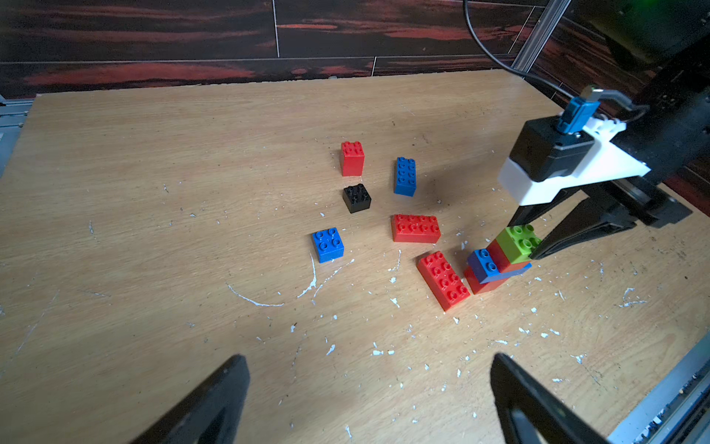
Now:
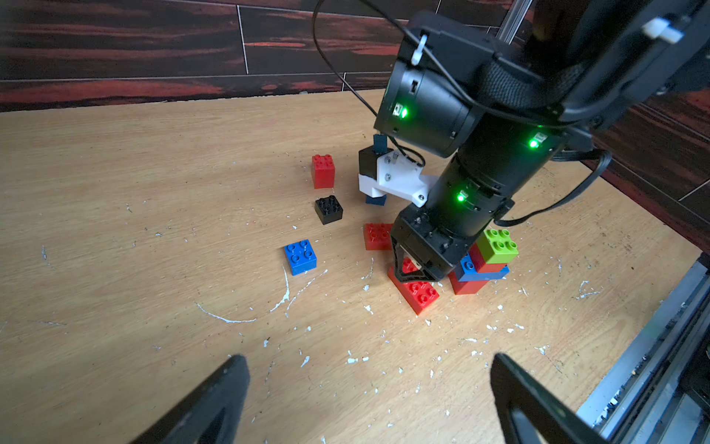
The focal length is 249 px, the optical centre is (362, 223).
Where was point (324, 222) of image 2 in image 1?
[352, 211]
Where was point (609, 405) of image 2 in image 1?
[651, 424]
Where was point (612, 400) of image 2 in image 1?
[656, 419]
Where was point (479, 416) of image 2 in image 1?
hidden
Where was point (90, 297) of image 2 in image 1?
[131, 272]
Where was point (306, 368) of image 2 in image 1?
[331, 356]
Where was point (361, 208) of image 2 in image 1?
[390, 198]
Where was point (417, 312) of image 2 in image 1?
[445, 309]
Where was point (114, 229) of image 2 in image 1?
[152, 208]
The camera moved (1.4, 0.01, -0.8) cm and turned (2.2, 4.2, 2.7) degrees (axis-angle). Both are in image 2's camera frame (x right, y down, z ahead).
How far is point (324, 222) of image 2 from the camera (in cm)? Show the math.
Match in image 1: (352, 211)
Lens distortion: small
Corrected for the turn = (352, 211) rotated by (-2.2, -4.2, -2.7) degrees = (333, 221)
Shift in x = 333 - 324 = 9 px, too small to triangulate
Depth by eye ~ 36.4 cm
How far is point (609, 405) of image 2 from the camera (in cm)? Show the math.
Match in image 1: (651, 424)
Lens distortion: small, but non-square pixels can throw off triangulation
Depth by eye ~ 30.8 cm
